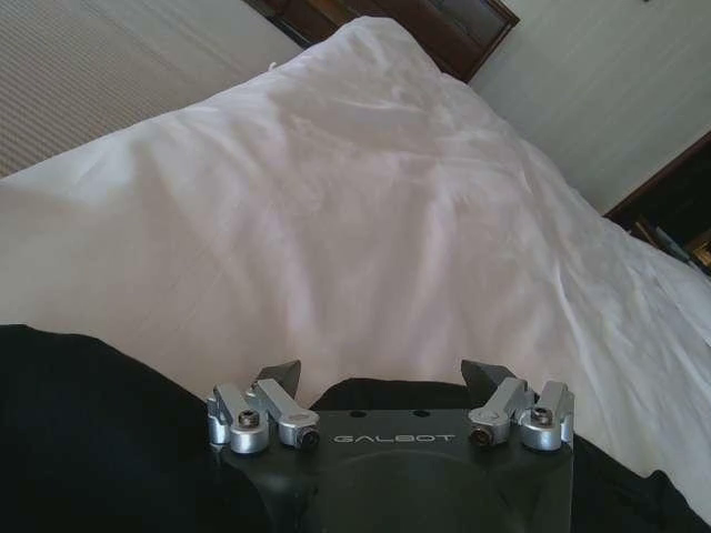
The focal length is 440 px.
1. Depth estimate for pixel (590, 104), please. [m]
It's about 2.79 m away.
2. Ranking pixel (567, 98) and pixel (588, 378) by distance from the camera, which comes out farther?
Looks like pixel (567, 98).
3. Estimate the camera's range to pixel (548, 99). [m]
Approximately 2.82 m.
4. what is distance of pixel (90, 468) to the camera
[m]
Pixel (90, 468) sits about 0.13 m away.
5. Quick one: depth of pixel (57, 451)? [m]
It's 0.12 m away.
